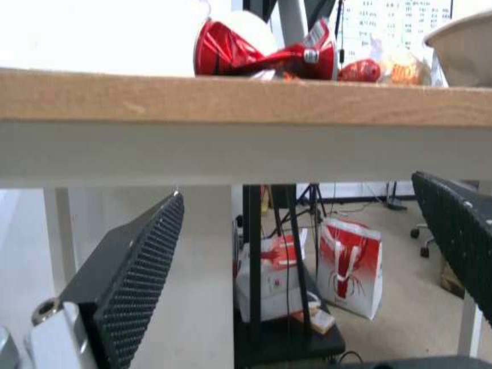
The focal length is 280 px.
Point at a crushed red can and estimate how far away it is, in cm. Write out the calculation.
Position in the image: (222, 52)
Edge pixels: (195, 49), (335, 49)
Apparent size = 335 - 195 = 140 px
Physical size ≈ 12.8 cm
Distance from the camera = focal length * physical size / apparent size = 280 * 12.8 / 140 = 25.6 cm
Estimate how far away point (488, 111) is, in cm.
19.9
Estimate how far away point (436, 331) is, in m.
1.236
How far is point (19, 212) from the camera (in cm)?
74.1
